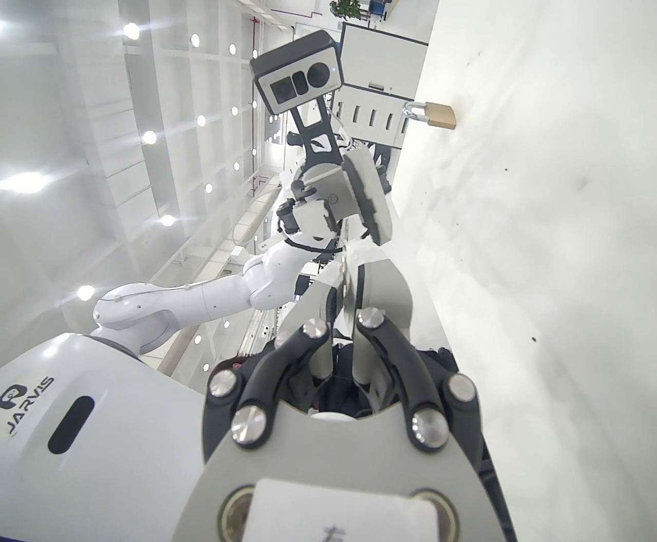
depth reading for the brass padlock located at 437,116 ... 30.6cm
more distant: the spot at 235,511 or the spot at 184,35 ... the spot at 184,35
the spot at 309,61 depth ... 18.4cm
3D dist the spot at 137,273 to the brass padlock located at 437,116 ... 488.7cm
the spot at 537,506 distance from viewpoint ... 13.2cm
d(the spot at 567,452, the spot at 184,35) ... 575.4cm
